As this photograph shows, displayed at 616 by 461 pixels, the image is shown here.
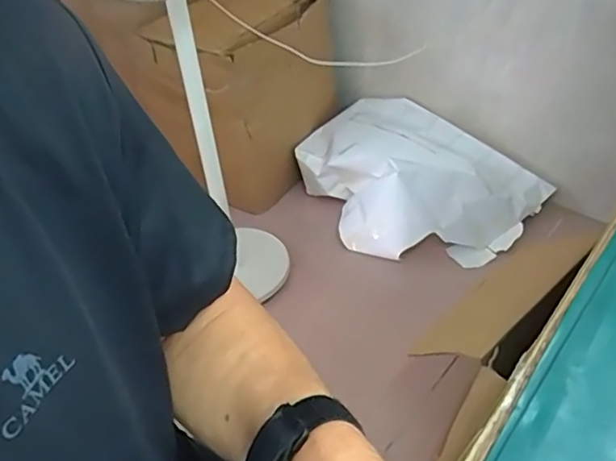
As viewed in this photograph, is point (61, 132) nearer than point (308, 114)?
Yes

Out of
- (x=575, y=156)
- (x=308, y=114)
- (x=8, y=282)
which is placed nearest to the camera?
(x=8, y=282)

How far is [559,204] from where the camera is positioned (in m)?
1.653

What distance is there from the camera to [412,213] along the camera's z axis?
1.551m

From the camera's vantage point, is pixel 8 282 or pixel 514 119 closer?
pixel 8 282

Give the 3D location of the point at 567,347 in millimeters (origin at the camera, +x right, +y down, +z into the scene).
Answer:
(180, 81, 411)

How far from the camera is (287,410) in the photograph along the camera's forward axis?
31.9 cm

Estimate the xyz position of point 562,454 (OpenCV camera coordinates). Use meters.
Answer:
(0.150, 0.132, 0.349)

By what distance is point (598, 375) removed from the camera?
0.390 metres

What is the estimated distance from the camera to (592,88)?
139.2 centimetres

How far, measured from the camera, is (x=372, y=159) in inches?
62.21

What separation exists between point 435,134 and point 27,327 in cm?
152.7

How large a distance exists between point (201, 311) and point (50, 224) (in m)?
0.157

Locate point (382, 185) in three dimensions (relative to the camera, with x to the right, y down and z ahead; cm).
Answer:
(19.9, -12.0, 158.6)

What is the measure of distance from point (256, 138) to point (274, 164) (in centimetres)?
9.8

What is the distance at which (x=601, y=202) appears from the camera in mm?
1562

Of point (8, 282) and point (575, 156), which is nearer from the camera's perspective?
point (8, 282)

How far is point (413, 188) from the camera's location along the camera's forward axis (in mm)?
1549

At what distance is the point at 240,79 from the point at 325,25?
1.195 feet

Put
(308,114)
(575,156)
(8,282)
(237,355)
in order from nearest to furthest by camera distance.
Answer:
(8,282)
(237,355)
(575,156)
(308,114)

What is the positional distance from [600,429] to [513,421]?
0.050 metres

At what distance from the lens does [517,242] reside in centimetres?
156.9

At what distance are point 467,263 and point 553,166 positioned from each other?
369mm
